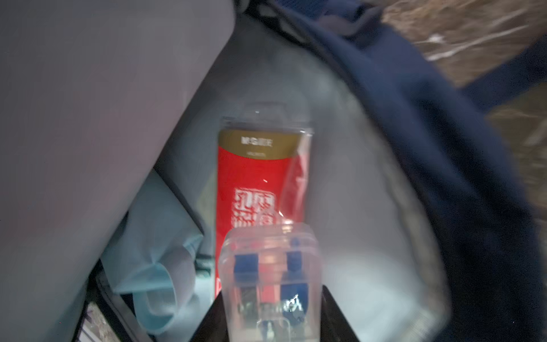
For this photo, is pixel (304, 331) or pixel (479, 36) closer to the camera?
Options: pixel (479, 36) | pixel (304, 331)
pixel (304, 331)
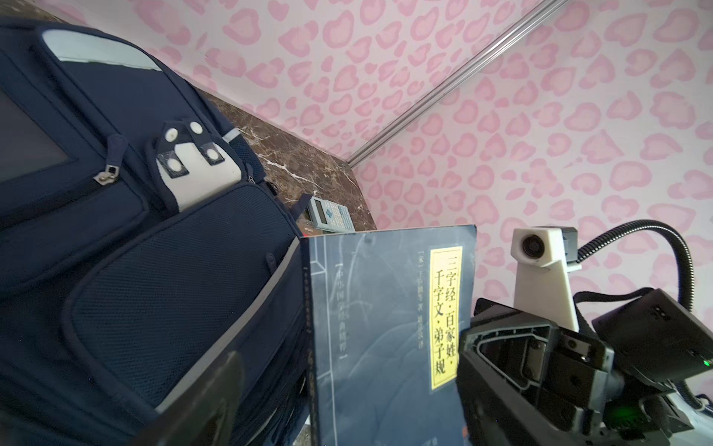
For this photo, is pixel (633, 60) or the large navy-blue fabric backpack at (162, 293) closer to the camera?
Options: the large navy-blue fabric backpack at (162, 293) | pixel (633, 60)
the large navy-blue fabric backpack at (162, 293)
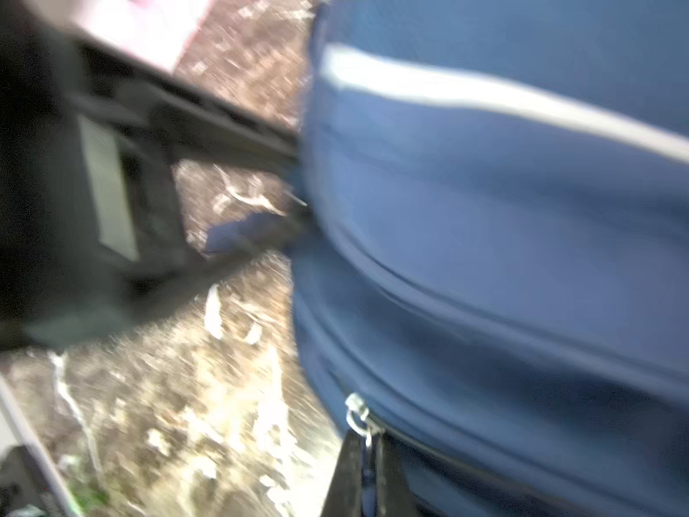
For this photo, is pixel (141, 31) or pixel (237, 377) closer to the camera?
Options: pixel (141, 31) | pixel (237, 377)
pixel (237, 377)
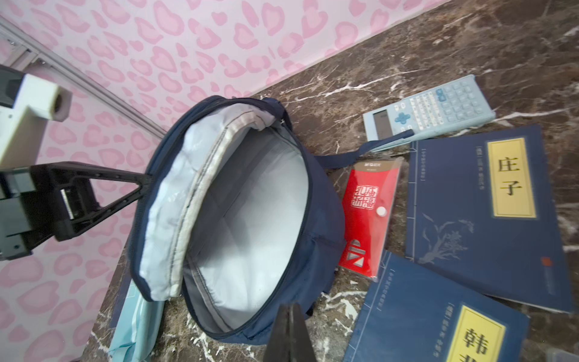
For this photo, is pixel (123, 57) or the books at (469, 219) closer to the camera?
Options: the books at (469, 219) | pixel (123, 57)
the books at (469, 219)
